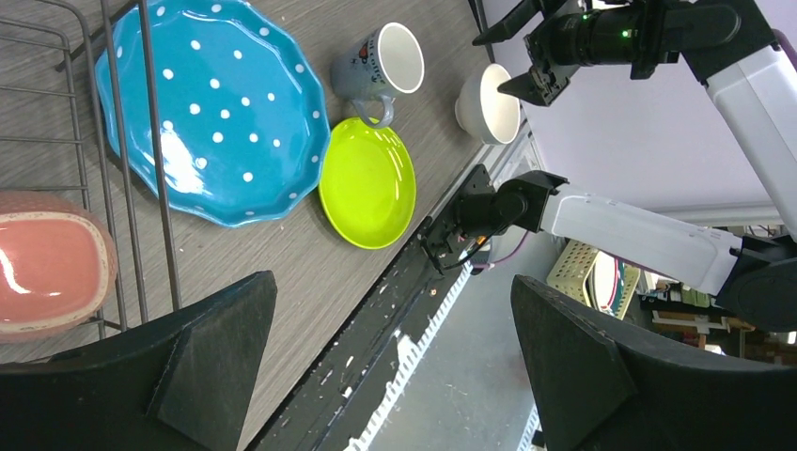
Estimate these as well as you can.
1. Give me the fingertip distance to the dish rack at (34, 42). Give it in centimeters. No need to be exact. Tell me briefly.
I'd put it at 30 cm.
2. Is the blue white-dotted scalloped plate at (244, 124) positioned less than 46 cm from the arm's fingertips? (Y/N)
Y
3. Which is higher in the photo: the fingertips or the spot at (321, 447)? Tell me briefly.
In the photo, the fingertips appear higher than the spot at (321, 447).
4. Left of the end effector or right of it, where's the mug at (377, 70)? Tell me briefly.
left
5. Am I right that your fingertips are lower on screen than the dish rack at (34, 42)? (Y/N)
Y.
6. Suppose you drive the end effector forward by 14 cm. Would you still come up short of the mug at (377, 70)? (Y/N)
Y
